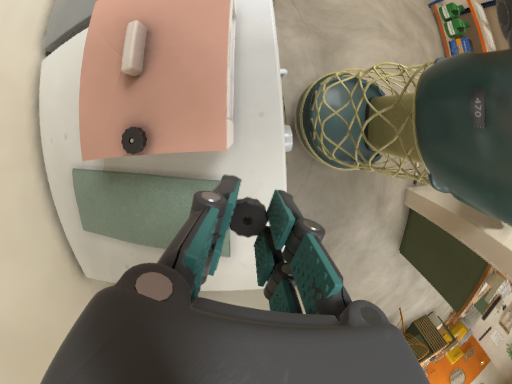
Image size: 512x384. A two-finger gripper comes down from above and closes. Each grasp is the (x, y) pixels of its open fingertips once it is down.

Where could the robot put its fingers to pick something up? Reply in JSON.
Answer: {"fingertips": [[117, 58], [161, 46]]}

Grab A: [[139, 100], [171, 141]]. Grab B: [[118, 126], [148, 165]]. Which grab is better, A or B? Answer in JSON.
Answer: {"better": "B", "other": "misses"}

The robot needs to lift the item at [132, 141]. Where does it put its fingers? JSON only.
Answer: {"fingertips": [[135, 116], [139, 162]]}

